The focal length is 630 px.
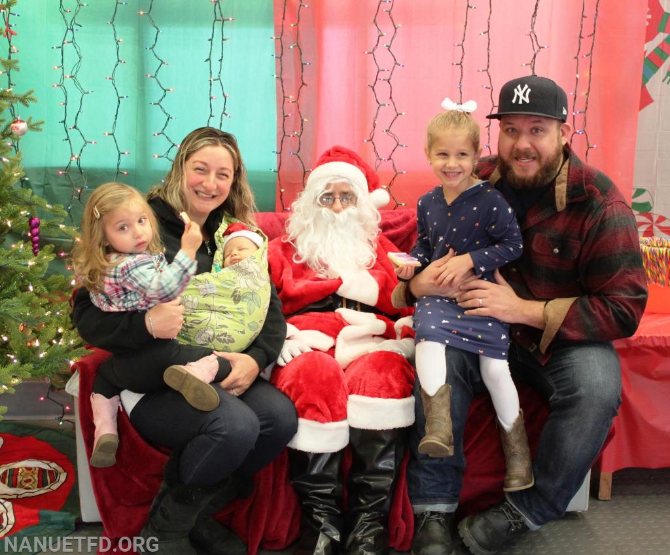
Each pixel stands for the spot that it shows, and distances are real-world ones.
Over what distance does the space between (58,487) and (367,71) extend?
2317 millimetres

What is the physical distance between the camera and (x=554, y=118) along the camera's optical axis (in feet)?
7.07

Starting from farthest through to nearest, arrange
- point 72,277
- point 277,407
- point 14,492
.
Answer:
point 72,277
point 14,492
point 277,407

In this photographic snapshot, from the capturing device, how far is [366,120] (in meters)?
3.18

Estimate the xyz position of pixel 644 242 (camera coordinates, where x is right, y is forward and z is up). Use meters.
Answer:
(1.43, 2.92, 0.16)

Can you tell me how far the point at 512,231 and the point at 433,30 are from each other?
1.45 metres

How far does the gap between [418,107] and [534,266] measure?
4.18 ft

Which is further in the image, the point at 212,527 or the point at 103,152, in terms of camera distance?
the point at 103,152

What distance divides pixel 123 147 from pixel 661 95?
9.24 ft

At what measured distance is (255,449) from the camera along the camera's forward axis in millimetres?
2014

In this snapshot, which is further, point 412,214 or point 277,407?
point 412,214

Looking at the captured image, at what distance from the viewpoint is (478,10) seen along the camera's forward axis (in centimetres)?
311

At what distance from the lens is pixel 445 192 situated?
7.38ft

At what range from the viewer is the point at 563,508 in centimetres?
205

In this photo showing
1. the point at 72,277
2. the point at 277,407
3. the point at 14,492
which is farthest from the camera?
the point at 72,277

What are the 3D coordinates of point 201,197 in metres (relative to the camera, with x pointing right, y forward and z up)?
(-0.47, 2.20, 0.28)

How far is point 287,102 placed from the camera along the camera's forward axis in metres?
3.14

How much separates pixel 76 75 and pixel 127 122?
1.05ft

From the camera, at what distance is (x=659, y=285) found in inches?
111

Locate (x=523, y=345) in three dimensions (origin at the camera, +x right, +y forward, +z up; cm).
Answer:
(67, 224, -24)

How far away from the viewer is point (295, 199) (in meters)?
3.21

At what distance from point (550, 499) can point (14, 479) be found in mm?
2018

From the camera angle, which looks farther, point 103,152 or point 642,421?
point 103,152
